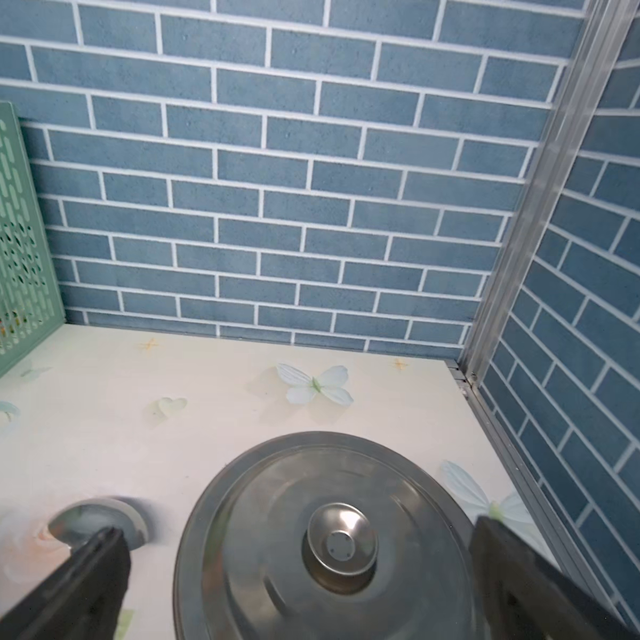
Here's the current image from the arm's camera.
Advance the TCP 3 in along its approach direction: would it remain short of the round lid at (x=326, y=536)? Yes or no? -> Yes.
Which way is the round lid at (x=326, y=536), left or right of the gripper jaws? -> Right.
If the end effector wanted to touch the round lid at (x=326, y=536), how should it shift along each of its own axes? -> Right by 1.1 in, down by 7.5 in and forward by 5.4 in.
